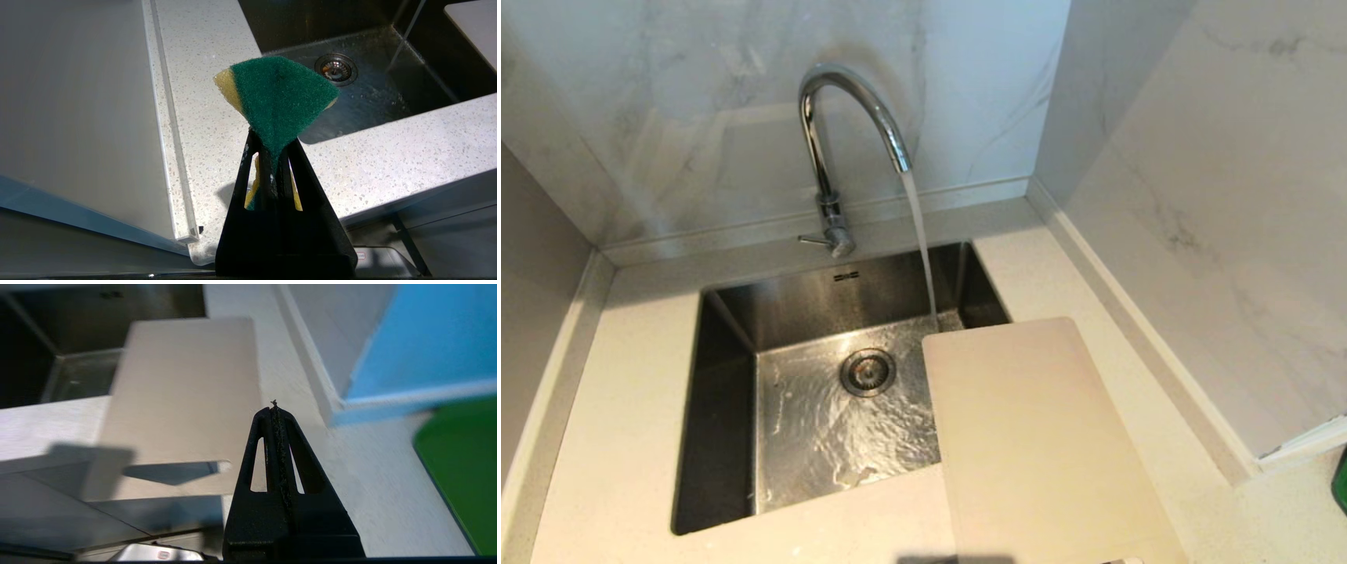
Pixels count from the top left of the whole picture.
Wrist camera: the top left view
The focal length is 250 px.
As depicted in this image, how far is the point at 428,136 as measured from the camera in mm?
280

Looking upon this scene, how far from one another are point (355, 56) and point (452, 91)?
228 mm

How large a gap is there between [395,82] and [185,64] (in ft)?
1.622

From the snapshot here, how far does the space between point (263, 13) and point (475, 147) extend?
0.409 meters

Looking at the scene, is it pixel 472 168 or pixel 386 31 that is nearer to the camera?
pixel 472 168

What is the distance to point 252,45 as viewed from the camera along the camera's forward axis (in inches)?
13.02

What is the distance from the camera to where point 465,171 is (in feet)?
0.868

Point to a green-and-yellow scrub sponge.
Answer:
(277, 91)

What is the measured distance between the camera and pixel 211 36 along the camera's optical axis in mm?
328

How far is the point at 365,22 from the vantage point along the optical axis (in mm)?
605

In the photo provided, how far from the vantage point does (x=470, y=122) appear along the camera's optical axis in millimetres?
289

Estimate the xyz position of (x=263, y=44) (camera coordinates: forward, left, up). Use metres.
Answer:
(0.562, -0.034, 0.220)

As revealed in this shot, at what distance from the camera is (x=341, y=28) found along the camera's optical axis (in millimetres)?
598

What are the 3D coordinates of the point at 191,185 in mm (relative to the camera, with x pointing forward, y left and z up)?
(237, 53, -40)

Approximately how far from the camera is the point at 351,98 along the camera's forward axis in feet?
1.780

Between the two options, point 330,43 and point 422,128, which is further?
point 330,43

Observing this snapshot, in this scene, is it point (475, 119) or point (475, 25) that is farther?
point (475, 25)

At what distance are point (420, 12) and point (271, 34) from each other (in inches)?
13.20
